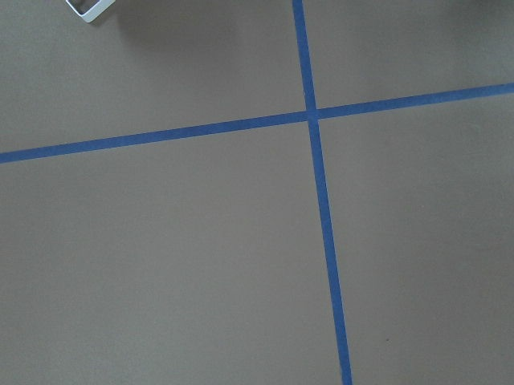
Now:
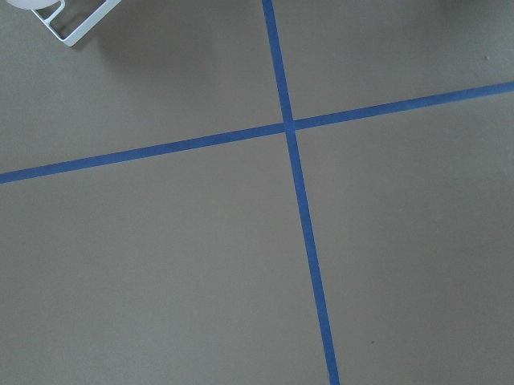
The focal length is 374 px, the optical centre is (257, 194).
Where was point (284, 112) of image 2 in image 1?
[308, 100]
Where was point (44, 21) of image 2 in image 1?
out of view
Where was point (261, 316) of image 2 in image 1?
[274, 309]
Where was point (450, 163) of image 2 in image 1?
[475, 160]
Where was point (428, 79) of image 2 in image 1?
[457, 73]
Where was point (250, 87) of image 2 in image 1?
[274, 73]
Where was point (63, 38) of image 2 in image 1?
[81, 13]
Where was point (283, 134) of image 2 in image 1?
[306, 123]
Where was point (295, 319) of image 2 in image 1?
[310, 314]
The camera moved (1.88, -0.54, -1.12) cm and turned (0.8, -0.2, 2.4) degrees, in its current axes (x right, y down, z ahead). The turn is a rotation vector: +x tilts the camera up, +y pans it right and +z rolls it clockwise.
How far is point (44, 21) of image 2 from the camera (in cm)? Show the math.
In image 1: out of view, so can't triangulate
Depth by eye: about 36.3 cm
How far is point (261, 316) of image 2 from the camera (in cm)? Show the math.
In image 1: (274, 309)
Lens distortion: small
With the camera's turn undone = (274, 309) rotated by (-0.8, 0.2, -2.4) degrees = (280, 314)
Disparity in x = 280 - 261 = 19 px
Pixels from centre = 280 - 257 = 23 px
Depth = (focal length * move right - pixels from centre * move ahead) / disparity = (374 * 1.88 - 23 * (-1.12)) / 19 = (703.12 - (-25.76)) / 19 = 728.88 / 19 = 38.4 cm
